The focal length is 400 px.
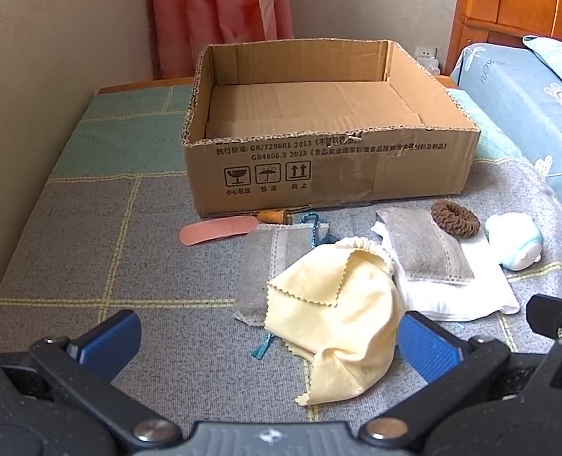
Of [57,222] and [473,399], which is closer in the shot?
[473,399]

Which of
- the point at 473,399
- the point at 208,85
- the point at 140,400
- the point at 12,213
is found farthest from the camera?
the point at 208,85

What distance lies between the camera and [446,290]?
0.896 ft

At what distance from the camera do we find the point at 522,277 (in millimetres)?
292

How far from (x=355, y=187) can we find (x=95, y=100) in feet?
1.331

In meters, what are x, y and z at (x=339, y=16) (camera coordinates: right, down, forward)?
(0.202, -0.718, 1.198)

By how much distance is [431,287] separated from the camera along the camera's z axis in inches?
10.62

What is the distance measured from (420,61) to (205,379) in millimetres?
1401

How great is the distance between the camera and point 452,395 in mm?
69

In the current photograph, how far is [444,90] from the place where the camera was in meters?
0.360

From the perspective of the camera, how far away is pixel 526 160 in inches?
16.39

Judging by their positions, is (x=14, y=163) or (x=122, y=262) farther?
(x=14, y=163)

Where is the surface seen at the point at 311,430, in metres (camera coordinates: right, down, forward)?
(0.005, 0.034, 0.061)

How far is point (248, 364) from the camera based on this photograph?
0.248m

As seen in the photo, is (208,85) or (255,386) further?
(208,85)

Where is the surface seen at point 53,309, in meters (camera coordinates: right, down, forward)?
(-0.179, 0.066, 0.271)

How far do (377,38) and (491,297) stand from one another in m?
1.239

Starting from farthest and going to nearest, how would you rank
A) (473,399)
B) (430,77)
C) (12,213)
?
(430,77) → (12,213) → (473,399)

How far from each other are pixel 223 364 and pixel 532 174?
0.383m

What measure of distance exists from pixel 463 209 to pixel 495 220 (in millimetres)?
32

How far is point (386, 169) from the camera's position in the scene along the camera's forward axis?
1.062ft

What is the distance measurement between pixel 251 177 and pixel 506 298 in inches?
8.82

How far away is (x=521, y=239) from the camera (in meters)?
0.273
